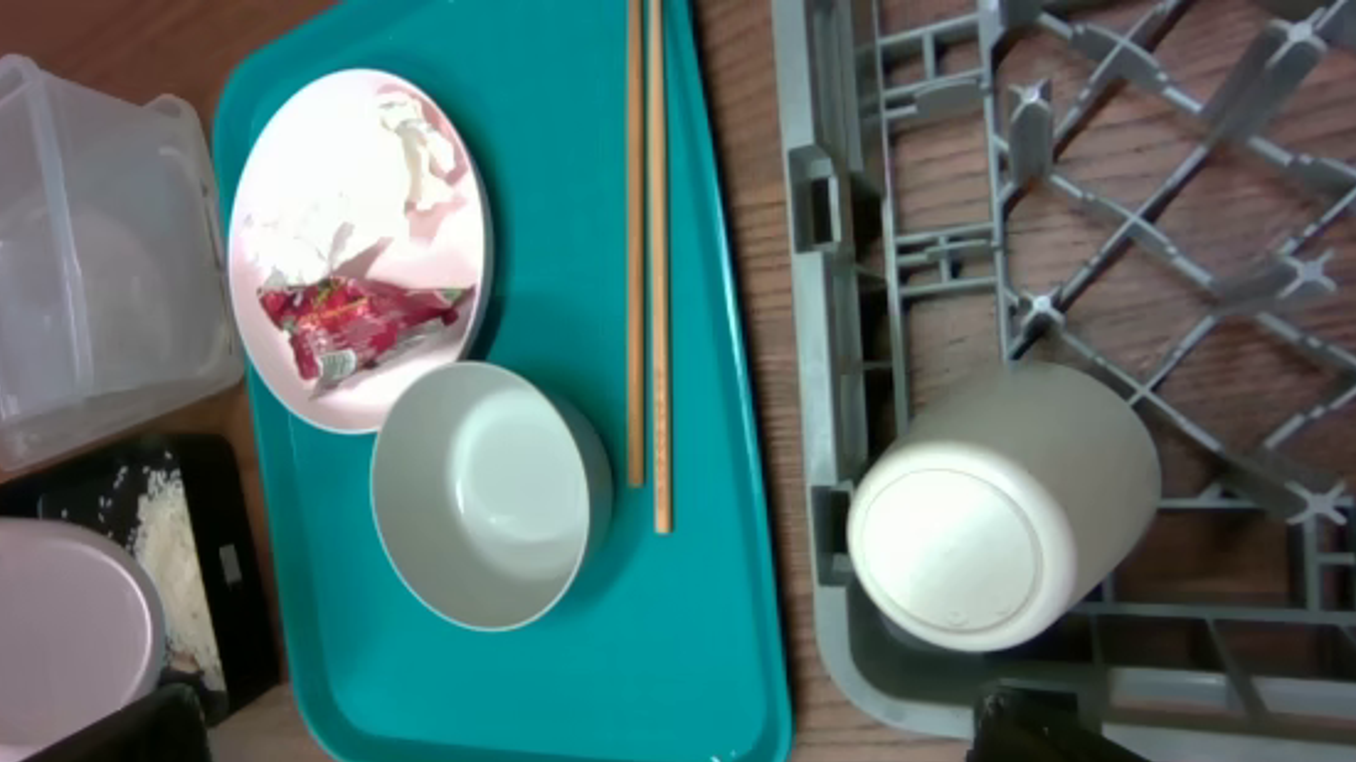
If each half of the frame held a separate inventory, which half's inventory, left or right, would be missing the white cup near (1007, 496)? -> left
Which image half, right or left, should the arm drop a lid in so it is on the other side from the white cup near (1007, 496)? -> left
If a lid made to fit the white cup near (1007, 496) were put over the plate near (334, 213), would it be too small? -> yes
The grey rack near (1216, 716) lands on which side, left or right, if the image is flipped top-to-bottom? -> right
